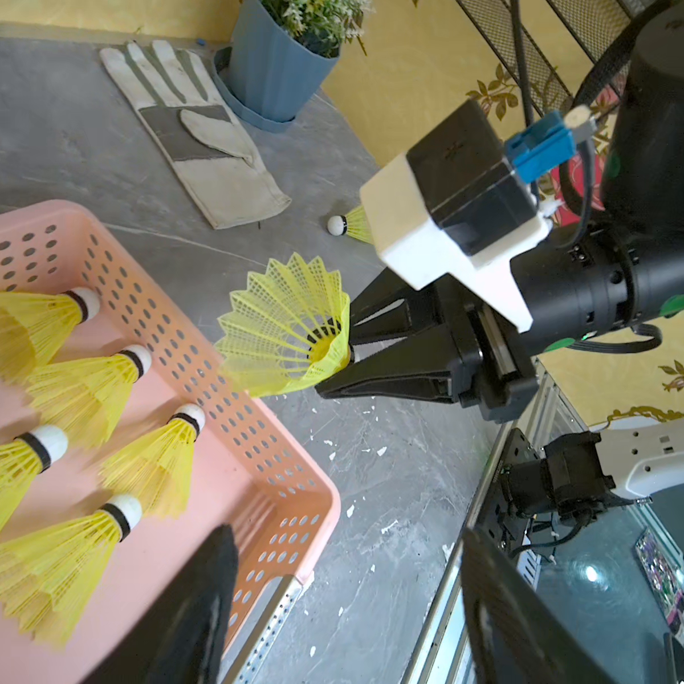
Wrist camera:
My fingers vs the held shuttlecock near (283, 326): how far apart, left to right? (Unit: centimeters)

2.9 centimetres left

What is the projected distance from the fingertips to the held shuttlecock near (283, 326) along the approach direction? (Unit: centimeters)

10.9 centimetres

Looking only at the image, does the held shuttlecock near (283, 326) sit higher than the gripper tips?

yes

